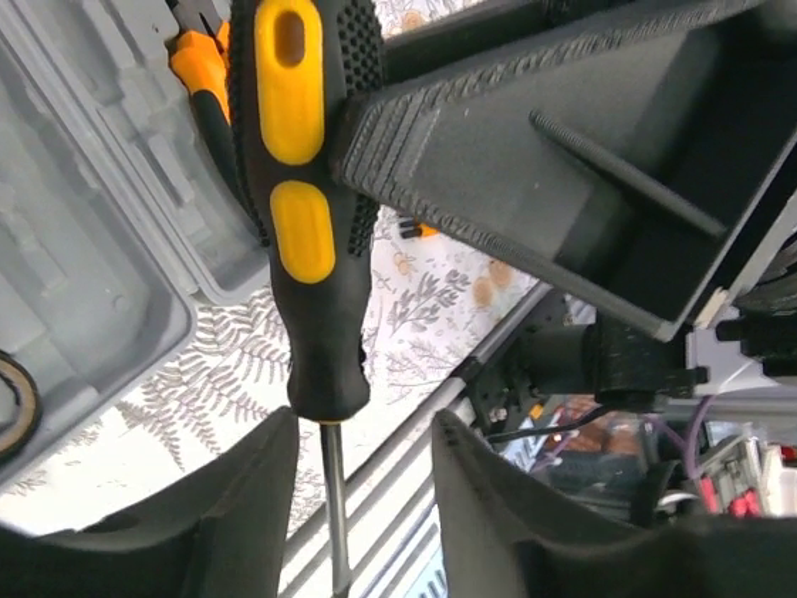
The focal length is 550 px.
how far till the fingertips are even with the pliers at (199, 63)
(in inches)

7.5 inches

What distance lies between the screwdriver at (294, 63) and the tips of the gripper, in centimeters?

9.3 centimeters

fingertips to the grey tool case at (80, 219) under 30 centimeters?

yes

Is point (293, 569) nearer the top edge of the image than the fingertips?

no

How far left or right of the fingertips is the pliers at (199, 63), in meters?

0.080 meters to the left

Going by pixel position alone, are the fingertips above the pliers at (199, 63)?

no

